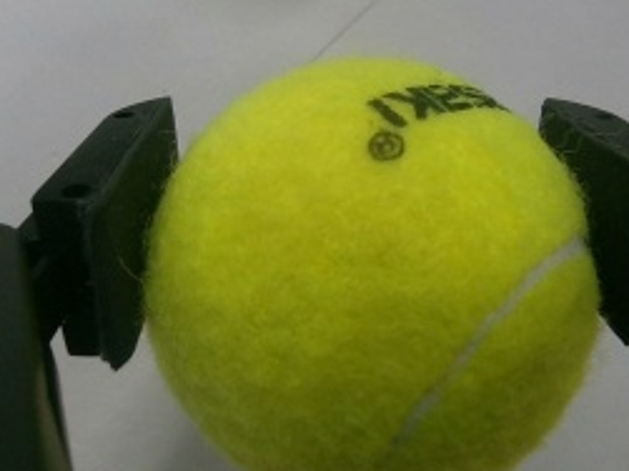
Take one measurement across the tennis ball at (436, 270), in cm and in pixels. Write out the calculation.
True size ≈ 6.5 cm
Edge pixels: (149, 270), (592, 270)
Size in the image = 592 − 149 = 443 px
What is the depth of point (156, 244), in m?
0.084
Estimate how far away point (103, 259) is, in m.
0.078
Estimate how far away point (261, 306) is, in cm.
6.9
